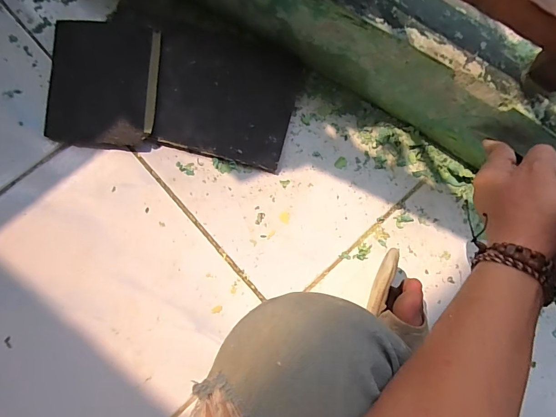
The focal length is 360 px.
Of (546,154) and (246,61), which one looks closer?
(546,154)

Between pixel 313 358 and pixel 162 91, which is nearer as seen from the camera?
pixel 313 358

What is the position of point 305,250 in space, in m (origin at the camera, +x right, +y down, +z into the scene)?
(0.031, 0.047, 0.407)

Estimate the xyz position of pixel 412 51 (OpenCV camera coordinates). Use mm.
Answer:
(122, -143, 327)

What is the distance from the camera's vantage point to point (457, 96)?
34.6 cm

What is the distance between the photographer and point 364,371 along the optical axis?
0.210 m

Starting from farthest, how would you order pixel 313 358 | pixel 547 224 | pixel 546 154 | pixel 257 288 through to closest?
pixel 257 288 → pixel 546 154 → pixel 547 224 → pixel 313 358

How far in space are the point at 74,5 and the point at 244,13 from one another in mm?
215

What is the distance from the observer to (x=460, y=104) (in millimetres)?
354

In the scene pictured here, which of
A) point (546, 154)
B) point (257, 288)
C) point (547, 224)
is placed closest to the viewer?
point (547, 224)

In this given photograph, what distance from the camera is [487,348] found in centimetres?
20.8

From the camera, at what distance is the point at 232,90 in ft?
1.384

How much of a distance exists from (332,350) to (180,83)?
1.106 feet

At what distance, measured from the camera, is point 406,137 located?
0.433m

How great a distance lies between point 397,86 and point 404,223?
0.153 m

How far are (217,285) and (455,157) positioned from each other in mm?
315

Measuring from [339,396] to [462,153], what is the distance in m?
0.330

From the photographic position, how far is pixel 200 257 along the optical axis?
397 millimetres

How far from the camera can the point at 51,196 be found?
0.399 m

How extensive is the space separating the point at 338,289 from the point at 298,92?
23.7 cm

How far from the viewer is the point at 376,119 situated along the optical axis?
43.7cm

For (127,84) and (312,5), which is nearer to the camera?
(312,5)

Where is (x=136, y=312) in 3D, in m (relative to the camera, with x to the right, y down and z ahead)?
(-0.151, 0.111, 0.383)
